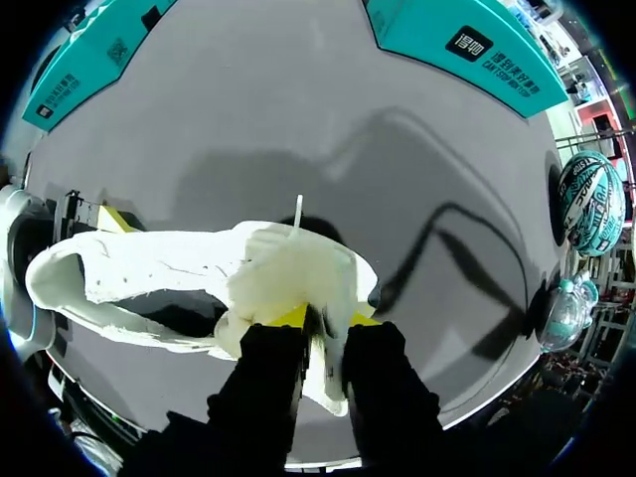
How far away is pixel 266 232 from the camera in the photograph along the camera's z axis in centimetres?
16.3

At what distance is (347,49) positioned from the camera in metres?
0.187

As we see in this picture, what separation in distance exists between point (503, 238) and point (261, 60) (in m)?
0.382

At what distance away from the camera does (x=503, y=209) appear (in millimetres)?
213

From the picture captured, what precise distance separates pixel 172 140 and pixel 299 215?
15.7cm

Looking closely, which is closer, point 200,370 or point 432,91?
point 200,370

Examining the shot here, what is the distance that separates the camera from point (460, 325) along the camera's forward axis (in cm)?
20.1

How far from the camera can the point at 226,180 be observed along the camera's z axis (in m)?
0.170

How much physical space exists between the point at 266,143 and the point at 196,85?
12.5cm

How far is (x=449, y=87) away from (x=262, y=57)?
248mm

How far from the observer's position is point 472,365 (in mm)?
208

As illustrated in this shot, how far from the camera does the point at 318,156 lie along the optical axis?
0.593 ft

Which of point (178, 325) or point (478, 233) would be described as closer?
point (178, 325)

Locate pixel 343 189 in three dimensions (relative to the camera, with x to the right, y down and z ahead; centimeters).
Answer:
(1.8, -3.5, 18.3)

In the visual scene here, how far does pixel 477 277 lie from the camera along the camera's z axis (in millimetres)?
204

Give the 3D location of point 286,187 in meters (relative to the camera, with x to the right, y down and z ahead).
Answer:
(-0.031, -0.036, 0.177)

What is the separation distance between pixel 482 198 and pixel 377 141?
0.509 feet

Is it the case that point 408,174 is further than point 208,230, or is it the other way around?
point 408,174

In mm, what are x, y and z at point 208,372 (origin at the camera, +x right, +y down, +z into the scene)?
(-122, 153, 161)

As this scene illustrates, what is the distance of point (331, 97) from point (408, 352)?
0.929 ft

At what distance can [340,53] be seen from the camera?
18.6 centimetres
